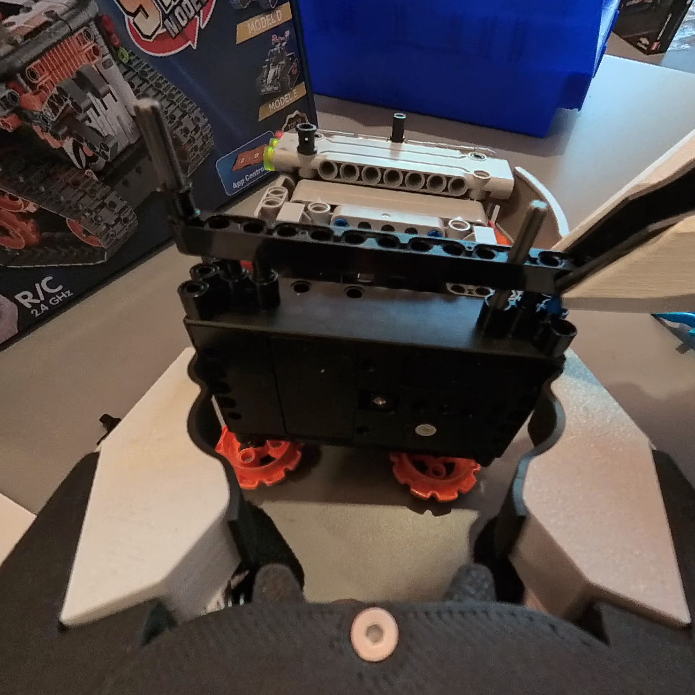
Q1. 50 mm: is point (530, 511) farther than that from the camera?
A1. yes

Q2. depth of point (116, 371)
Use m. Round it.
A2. ~0.22 m

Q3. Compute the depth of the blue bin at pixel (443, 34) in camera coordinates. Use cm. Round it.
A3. ~30 cm

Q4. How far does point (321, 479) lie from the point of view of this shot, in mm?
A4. ~175 mm

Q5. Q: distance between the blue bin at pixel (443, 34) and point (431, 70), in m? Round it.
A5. ~0.03 m

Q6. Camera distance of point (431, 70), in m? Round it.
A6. ~0.32 m

